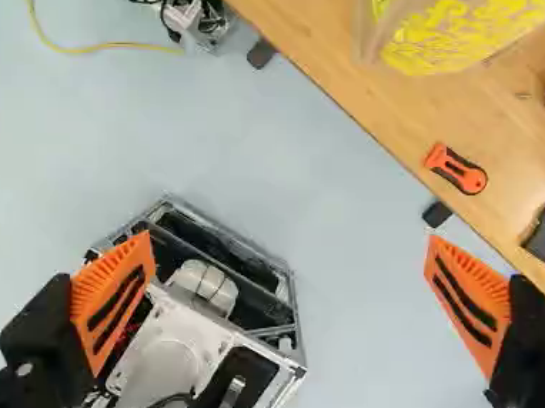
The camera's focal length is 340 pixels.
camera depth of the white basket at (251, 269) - no white basket in this image
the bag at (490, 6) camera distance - 0.3 m
